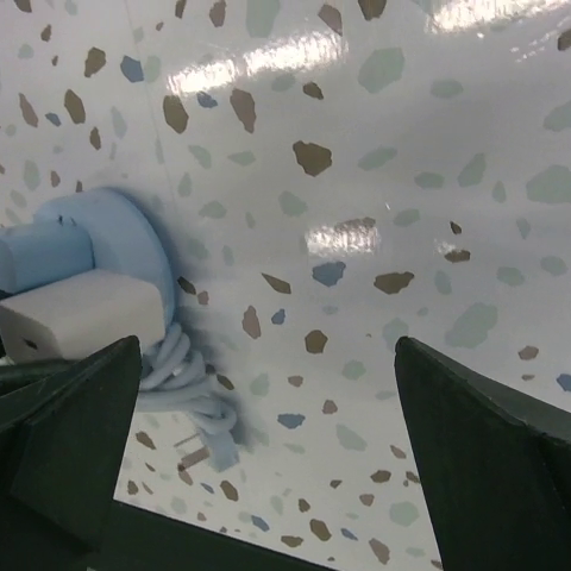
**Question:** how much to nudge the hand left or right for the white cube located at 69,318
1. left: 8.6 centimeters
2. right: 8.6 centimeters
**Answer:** 1.

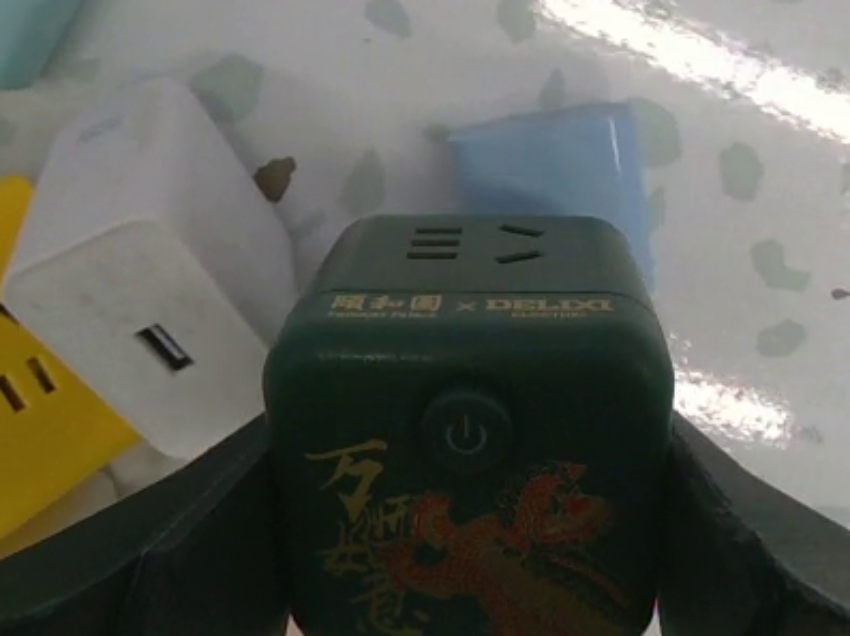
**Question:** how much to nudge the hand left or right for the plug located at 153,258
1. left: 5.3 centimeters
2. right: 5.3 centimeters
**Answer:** 1.

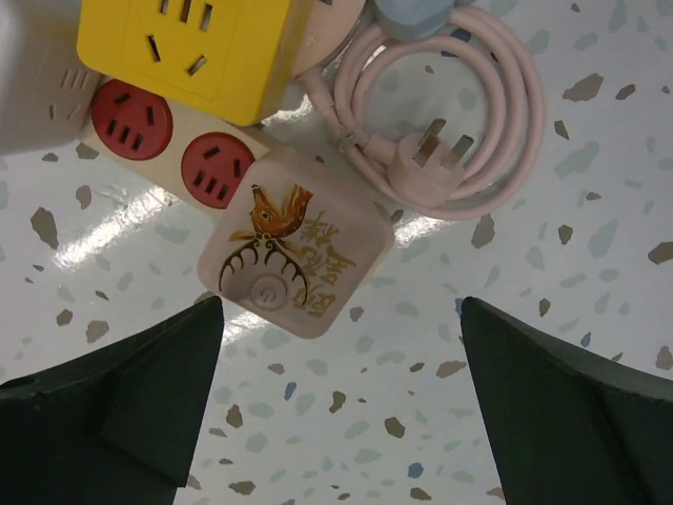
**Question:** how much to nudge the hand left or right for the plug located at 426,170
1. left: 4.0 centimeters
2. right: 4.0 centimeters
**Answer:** 2.

